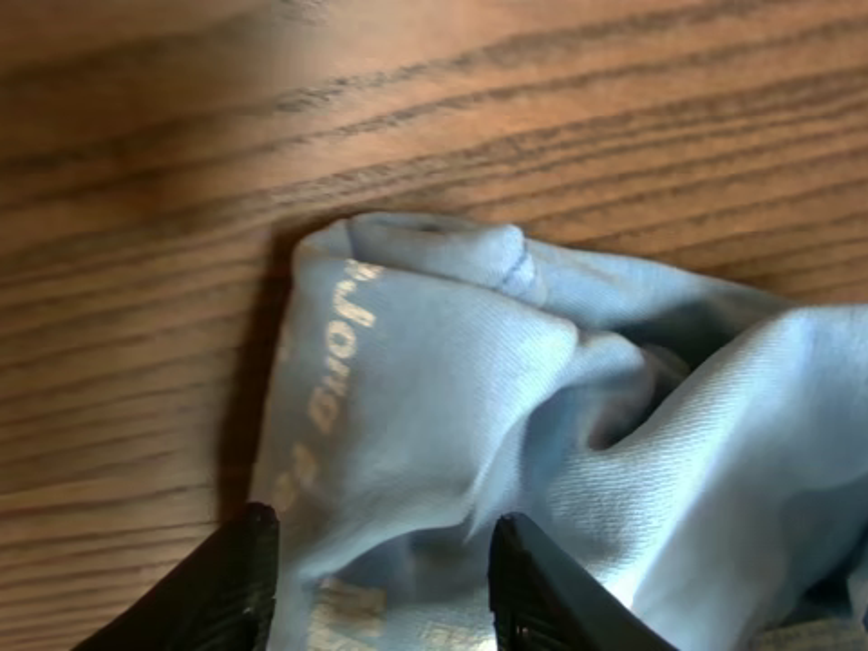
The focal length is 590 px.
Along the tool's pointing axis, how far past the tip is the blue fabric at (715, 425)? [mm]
41 millimetres.

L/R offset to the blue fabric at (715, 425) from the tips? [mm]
Right 77 millimetres.

